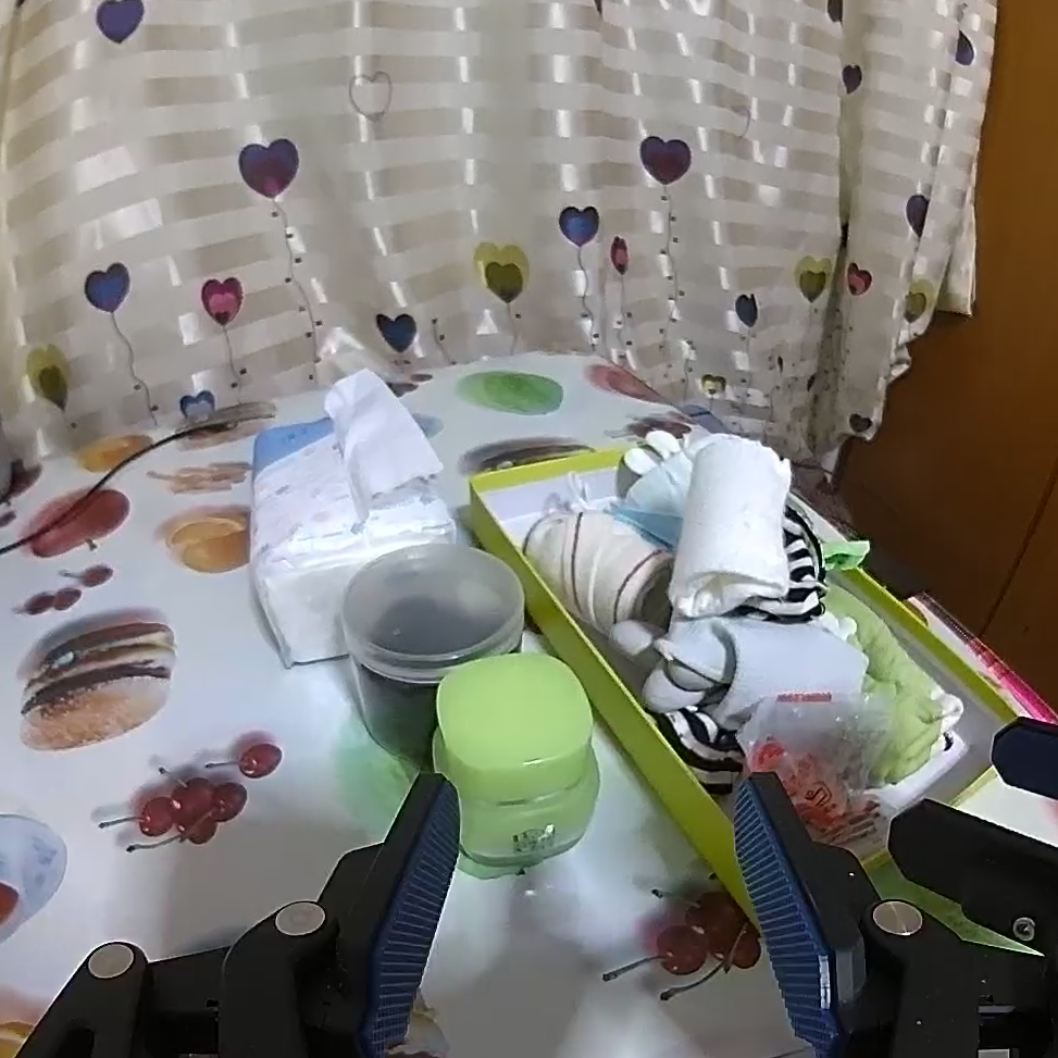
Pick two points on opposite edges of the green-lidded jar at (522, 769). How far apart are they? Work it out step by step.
Actual size: about 7.1 cm
Endpoints: (487, 658), (551, 856)
Size in pixels = sqrt((551 - 487)^2 + (856 - 658)^2) = 208 px
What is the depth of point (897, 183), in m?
0.721
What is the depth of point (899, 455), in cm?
103.3
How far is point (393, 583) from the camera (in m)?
0.247
